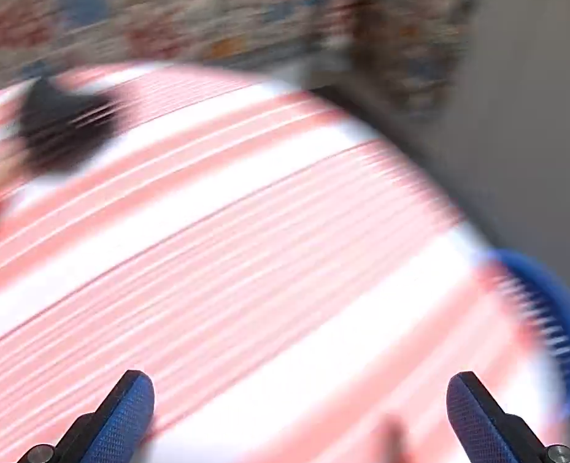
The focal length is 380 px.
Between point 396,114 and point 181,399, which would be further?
point 396,114

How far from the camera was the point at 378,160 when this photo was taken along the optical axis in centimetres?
23.1

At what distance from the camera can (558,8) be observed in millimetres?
376

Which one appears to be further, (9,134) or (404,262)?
(9,134)

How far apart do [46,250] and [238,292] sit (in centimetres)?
10.7

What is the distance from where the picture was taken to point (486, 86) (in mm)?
561

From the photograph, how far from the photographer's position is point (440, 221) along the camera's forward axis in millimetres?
201

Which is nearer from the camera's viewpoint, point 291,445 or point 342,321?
point 291,445

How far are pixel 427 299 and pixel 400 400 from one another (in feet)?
0.170

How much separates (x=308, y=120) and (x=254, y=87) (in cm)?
6.0

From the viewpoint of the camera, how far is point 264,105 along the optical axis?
0.264 meters

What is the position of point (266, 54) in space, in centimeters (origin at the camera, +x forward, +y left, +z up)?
(71.3, 3.9, 36.0)

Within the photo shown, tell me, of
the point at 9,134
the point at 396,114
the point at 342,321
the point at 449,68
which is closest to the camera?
the point at 342,321

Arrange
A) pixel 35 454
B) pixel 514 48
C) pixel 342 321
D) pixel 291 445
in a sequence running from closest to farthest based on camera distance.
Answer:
pixel 35 454 < pixel 291 445 < pixel 342 321 < pixel 514 48

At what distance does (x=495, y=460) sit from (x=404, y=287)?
10.7 cm

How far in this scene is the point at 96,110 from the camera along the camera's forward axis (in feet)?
0.645

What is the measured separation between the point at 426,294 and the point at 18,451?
0.195 metres

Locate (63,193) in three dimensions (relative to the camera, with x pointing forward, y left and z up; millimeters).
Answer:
(197, 130, 26)

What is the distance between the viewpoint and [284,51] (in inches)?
28.63

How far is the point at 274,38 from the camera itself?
2.277 feet

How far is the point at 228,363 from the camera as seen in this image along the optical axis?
14.5 cm

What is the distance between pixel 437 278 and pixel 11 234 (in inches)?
9.09

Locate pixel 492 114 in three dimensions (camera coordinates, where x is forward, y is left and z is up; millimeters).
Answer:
(578, -359, 215)
